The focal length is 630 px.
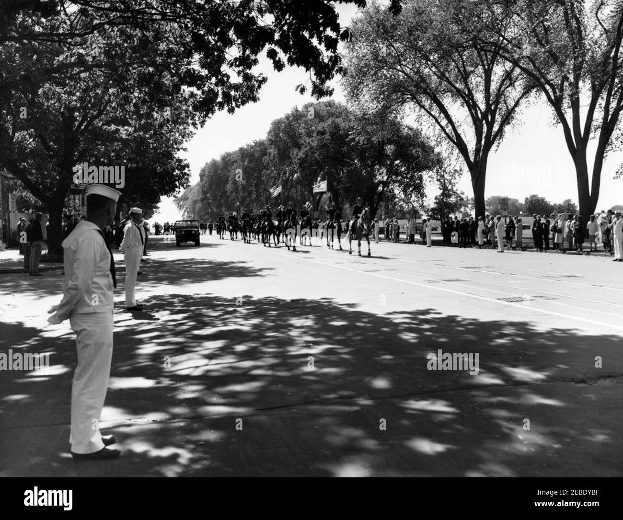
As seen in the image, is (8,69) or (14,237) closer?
(8,69)

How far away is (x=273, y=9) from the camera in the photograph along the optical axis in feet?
42.3

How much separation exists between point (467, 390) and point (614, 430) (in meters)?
1.38

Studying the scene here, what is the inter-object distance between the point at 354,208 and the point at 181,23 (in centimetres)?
1300

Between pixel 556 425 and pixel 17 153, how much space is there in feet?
80.1

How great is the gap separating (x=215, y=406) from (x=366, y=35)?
3637 cm

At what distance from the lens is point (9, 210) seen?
119ft

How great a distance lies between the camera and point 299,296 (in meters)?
12.9

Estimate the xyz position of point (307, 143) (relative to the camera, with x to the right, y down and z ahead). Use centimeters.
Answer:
(-41, -1161, 6325)

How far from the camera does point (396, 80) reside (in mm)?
38844

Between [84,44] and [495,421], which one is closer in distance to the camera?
[495,421]

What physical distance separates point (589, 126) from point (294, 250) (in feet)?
55.0

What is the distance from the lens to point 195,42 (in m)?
15.0

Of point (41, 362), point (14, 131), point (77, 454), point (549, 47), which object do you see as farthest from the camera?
point (549, 47)

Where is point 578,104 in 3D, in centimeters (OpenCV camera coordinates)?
(1410, -821, 3353)

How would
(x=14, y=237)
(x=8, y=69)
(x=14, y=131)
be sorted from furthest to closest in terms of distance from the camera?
(x=14, y=237), (x=14, y=131), (x=8, y=69)

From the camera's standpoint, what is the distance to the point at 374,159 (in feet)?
194

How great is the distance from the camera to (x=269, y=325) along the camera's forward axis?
948cm

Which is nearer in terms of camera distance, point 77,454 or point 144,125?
point 77,454

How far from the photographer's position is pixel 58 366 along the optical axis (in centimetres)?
703

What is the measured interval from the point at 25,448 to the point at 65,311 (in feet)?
3.35

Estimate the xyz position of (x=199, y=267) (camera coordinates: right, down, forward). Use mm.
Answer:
(-3990, 272, 22516)

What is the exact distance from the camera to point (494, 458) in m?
4.06
